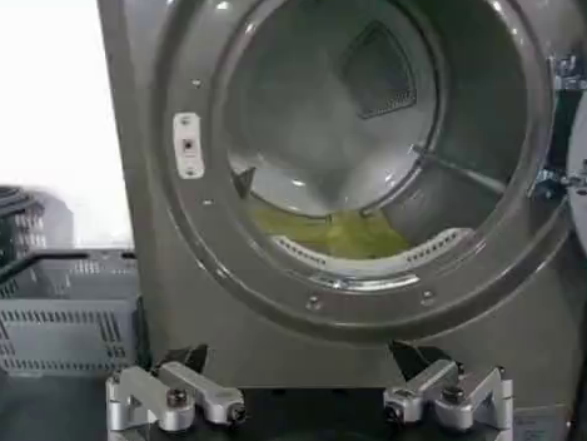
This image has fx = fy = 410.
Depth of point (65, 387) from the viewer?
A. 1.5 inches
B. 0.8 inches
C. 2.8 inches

A.

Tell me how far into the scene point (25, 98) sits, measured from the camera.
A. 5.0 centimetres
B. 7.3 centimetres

A.

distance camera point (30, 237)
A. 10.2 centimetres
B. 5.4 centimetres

B.

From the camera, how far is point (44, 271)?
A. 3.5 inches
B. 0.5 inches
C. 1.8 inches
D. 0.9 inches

C.

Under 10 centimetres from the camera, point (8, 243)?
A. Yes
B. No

A.

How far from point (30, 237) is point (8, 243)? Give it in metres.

0.006 metres

